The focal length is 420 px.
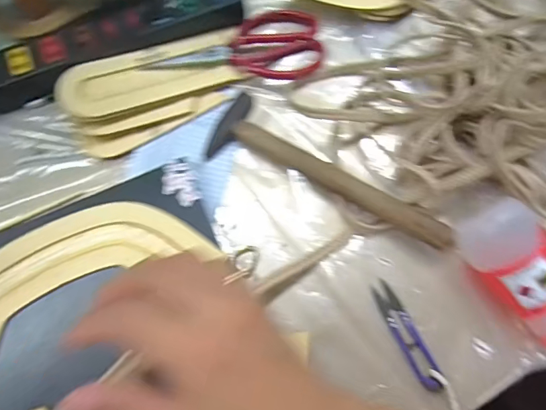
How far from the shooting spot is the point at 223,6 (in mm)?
457

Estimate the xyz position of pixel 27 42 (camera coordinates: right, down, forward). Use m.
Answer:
(-0.263, -0.174, 0.449)

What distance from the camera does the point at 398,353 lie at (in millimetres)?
383

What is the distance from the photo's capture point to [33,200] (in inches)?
16.86

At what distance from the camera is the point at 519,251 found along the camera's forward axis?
1.156 feet

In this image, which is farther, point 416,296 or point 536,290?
point 416,296

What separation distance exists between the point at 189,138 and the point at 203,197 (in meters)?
0.069

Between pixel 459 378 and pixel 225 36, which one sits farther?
pixel 225 36

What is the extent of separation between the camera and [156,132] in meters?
0.444

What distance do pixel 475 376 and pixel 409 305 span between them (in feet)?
0.260

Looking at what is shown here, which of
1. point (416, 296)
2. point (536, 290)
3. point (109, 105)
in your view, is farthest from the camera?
point (109, 105)

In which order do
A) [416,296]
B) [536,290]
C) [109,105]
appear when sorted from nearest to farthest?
[536,290], [416,296], [109,105]

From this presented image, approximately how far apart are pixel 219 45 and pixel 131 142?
14.3 cm

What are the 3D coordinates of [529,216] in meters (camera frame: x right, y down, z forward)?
(0.211, 0.009, 0.352)

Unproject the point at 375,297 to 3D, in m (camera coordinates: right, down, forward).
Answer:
(0.096, 0.086, 0.398)

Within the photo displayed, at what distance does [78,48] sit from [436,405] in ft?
1.596

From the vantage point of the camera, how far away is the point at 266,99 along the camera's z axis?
45.5cm

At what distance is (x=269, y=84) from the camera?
0.459m

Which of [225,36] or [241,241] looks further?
[225,36]

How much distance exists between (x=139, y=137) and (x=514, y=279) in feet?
1.229

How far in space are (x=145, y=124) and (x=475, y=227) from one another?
1.103ft

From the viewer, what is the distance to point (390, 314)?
1.280 ft

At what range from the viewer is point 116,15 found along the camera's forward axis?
1.465 feet
